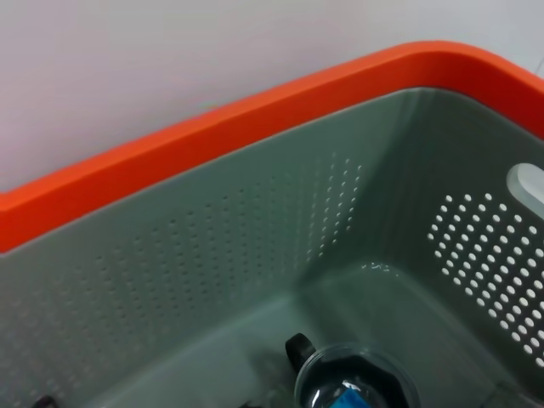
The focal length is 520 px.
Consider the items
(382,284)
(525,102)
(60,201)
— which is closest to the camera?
(60,201)

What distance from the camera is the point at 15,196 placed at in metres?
0.207

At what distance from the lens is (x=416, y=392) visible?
322 millimetres

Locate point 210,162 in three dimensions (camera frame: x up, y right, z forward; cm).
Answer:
(2.1, -2.7, 24.8)

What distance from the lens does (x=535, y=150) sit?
265 millimetres

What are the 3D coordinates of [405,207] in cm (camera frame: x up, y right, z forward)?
(0.0, 9.4, 35.2)

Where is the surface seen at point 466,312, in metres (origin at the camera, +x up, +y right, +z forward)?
(-0.073, 0.139, 0.365)

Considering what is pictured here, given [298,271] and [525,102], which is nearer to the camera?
[525,102]

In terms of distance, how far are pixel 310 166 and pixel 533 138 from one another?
0.114m

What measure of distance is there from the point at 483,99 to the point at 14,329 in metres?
0.263

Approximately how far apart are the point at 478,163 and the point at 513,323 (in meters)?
0.112

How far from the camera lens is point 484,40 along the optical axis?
34.5cm

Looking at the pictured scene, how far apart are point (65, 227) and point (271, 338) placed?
0.188 meters

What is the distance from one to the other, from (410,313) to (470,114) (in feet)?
0.526

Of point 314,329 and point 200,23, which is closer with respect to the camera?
point 200,23

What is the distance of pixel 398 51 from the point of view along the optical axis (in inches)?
10.55

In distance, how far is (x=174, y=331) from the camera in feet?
1.120

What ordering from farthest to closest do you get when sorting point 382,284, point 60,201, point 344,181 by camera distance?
1. point 382,284
2. point 344,181
3. point 60,201

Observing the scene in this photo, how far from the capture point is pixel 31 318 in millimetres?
254

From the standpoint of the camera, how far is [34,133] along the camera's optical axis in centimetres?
23.8

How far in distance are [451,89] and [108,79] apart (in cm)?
17.7

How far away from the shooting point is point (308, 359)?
0.322 metres

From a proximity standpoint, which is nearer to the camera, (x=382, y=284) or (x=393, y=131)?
(x=393, y=131)
